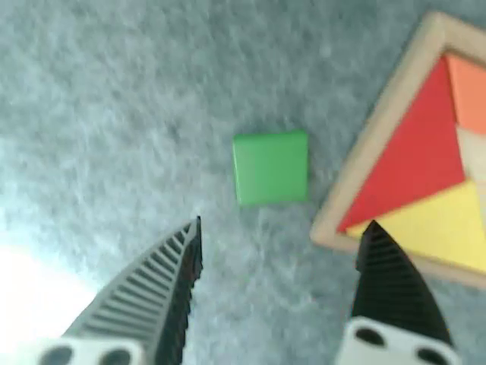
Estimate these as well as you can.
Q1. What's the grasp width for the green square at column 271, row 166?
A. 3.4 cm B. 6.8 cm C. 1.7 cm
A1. A. 3.4 cm

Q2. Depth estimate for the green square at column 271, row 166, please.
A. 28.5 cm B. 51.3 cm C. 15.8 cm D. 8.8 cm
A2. C. 15.8 cm

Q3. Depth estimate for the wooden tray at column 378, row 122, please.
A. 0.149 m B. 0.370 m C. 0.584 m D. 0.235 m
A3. A. 0.149 m

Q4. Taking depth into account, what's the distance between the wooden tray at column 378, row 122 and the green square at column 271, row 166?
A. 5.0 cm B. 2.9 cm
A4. A. 5.0 cm

